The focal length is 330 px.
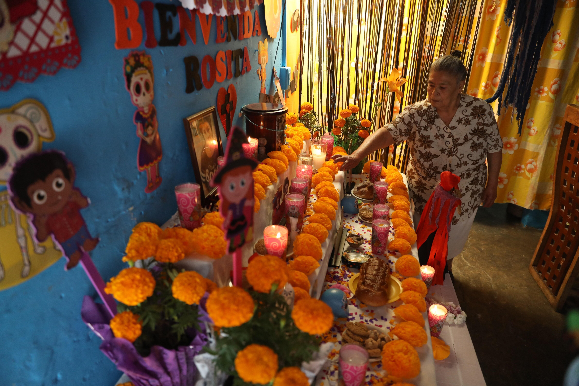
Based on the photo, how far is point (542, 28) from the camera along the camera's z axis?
2.67 meters

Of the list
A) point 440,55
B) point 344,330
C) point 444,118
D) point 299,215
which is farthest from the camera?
point 440,55

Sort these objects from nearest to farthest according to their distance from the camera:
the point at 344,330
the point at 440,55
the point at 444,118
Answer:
the point at 344,330
the point at 444,118
the point at 440,55

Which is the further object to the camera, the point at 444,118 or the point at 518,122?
the point at 518,122

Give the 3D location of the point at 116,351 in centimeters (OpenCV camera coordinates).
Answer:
(-40, 37, 77)

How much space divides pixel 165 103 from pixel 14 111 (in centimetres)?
52

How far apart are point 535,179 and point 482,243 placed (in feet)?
2.91

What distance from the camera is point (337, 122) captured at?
2.37 m

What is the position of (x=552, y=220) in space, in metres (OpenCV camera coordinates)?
(2.14, 0.23, 2.68)

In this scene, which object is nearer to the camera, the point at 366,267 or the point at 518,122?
the point at 366,267

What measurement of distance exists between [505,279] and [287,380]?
2.81 metres

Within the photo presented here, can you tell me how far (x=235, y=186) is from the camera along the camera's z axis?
0.72 meters

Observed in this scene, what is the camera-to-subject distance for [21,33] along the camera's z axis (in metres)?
0.64

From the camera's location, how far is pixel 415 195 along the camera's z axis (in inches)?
92.3

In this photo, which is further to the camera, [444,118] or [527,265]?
[527,265]

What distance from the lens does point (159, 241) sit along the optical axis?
35.9 inches

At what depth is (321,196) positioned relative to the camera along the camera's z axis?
1797mm

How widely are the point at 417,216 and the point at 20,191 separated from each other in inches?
90.1

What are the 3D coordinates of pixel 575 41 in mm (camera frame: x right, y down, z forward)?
(2557, -1359, 2951)

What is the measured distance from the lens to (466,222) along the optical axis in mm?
2285

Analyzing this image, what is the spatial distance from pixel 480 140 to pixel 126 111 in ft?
6.45

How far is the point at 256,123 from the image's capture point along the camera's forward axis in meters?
1.67

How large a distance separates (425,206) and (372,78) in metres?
1.58
